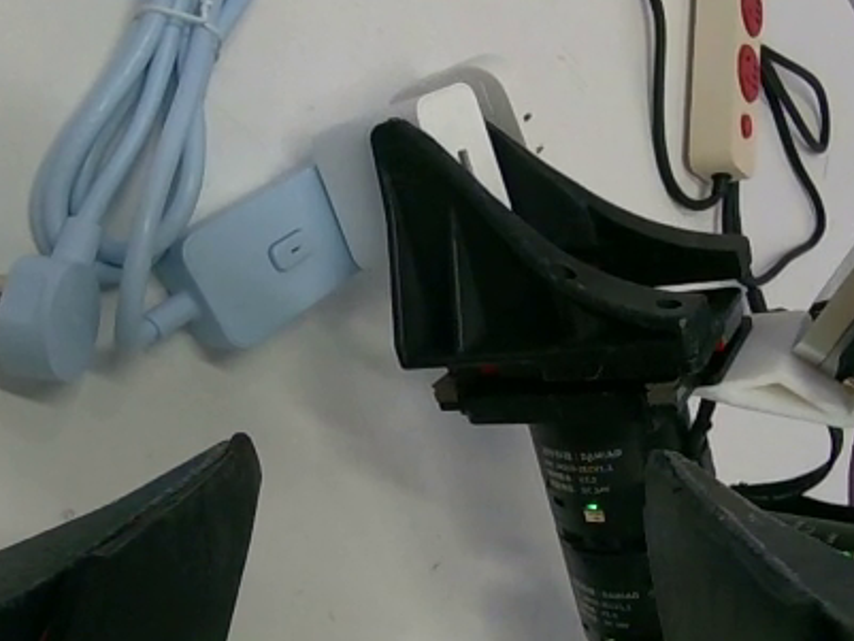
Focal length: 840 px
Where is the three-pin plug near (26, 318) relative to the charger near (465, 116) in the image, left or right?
left
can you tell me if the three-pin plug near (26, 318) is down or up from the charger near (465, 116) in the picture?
down
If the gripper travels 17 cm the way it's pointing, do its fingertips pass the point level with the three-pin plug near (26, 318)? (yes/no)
yes
